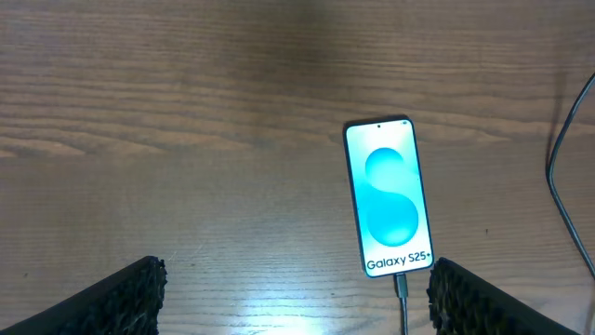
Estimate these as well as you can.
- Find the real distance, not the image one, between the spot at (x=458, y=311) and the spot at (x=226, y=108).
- The direct distance between the spot at (x=458, y=311) and the spot at (x=226, y=108) works out to 27.3 centimeters.
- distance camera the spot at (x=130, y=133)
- The camera is separated from the spot at (x=130, y=133) by 29.5 centimeters.
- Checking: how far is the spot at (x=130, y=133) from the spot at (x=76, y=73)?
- Straight-line distance, the spot at (x=130, y=133) to the spot at (x=76, y=73): 7.9 centimeters.
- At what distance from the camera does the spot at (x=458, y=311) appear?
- The spot at (x=458, y=311) lies at roughly 8.1 centimeters from the camera.
